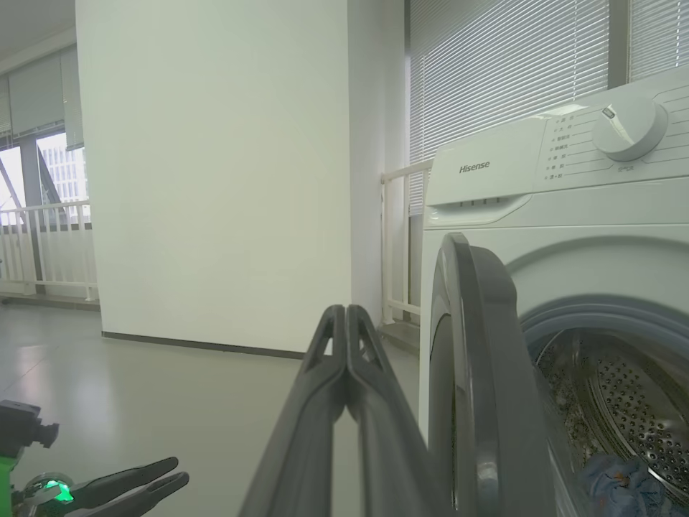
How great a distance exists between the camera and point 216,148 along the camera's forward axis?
177.9 centimetres

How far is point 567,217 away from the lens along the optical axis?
379 millimetres

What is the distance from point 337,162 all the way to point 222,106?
67.8 cm

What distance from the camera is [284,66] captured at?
1618mm

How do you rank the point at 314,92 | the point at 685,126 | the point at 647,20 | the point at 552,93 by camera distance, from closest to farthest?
1. the point at 685,126
2. the point at 647,20
3. the point at 552,93
4. the point at 314,92

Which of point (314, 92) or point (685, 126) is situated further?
point (314, 92)

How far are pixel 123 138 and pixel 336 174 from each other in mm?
1321

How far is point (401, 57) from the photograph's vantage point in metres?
1.918

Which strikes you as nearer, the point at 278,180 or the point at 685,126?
the point at 685,126

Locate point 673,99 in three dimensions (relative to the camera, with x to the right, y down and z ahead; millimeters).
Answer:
(290, -140, 304)

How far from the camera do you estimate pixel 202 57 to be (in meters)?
1.738

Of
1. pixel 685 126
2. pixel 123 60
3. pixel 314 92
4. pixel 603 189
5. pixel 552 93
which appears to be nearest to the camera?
pixel 685 126

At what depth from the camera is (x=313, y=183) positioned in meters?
1.656

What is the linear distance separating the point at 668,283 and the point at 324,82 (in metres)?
1.567

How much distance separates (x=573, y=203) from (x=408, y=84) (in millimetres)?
1785

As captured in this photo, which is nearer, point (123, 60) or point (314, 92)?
point (314, 92)

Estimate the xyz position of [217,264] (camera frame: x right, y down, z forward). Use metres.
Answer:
(-0.680, 0.032, 1.845)

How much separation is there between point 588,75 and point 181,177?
72.40 inches

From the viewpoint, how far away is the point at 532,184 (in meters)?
0.420

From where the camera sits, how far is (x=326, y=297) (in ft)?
5.491

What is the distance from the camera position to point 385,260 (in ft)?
6.512

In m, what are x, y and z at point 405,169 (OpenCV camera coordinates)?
(0.316, -0.467, 1.848)

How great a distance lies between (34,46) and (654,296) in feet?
12.334
